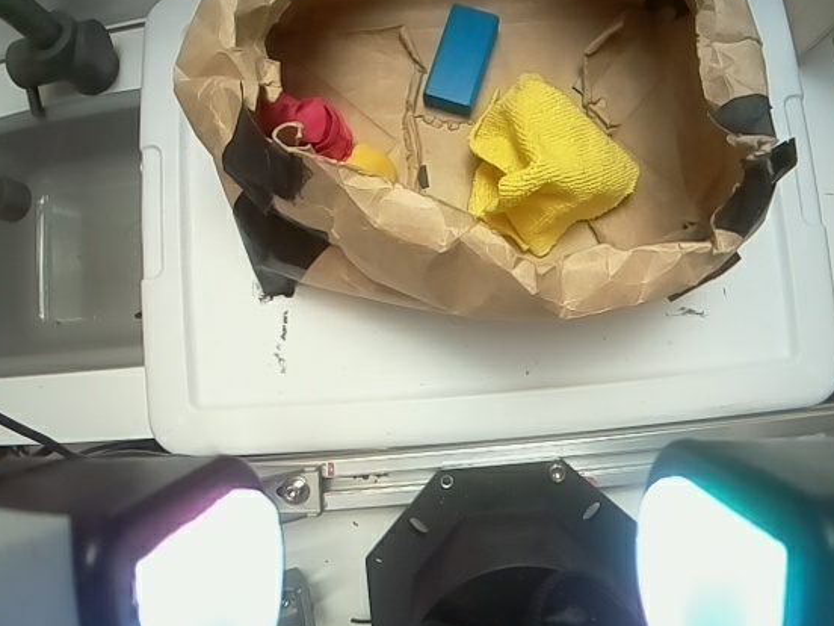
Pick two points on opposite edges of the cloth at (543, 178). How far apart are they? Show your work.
Actual span ≈ 8.2 cm
Edge pixels: (480, 120), (590, 220)
Span in pixels = sqrt((590 - 480)^2 + (220 - 120)^2) = 149 px
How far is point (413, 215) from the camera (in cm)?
18.9
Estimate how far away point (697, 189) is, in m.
0.28
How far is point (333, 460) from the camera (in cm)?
30.3
